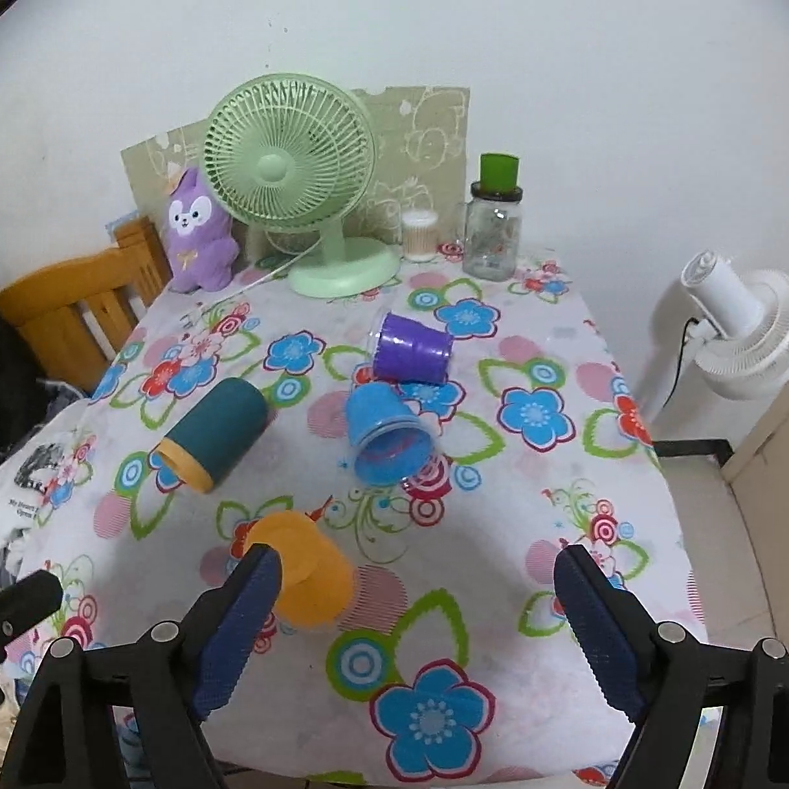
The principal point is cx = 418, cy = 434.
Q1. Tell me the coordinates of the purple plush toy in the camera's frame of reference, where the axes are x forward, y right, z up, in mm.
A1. 511, -340, 306

